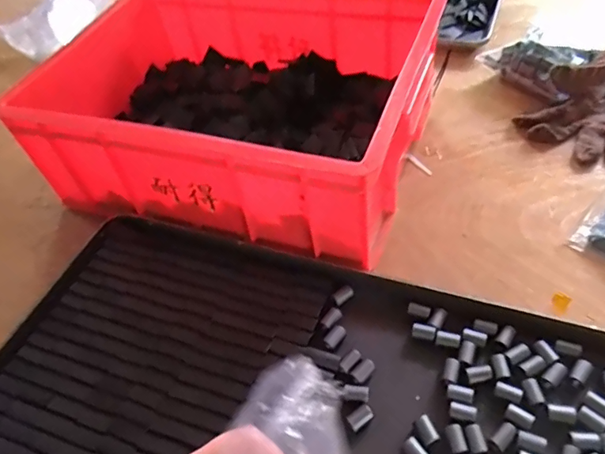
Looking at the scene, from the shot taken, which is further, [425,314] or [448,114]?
[448,114]

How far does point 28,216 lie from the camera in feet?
2.068

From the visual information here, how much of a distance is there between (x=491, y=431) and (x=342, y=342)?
13.8 cm

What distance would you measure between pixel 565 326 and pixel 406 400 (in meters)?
0.150

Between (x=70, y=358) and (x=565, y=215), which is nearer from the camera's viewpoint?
(x=70, y=358)

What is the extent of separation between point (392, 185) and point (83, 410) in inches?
13.64

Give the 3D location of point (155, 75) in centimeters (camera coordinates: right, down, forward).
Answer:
(-20.8, -21.4, 71.4)

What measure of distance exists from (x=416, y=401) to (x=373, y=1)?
434 millimetres

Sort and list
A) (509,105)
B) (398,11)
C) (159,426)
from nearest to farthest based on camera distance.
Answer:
1. (159,426)
2. (398,11)
3. (509,105)

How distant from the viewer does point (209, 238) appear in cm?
53.6

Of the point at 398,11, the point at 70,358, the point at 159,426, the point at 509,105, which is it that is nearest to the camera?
the point at 159,426

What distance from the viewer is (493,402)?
39.5 cm

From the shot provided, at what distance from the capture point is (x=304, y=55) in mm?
659

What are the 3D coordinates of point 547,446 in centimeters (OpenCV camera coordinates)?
(18.0, 16.1, 36.8)

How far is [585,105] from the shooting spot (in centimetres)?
60.2

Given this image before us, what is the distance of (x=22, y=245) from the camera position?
0.620 metres

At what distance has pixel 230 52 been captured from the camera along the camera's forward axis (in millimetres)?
711

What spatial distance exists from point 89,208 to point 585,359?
0.526m

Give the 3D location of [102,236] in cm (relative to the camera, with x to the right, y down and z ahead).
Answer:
(-21.8, 1.0, 55.3)

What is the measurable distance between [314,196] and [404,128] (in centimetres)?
10.6

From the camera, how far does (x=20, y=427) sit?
1.384ft

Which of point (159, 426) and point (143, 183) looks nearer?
point (159, 426)

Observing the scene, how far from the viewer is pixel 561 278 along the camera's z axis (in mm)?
474
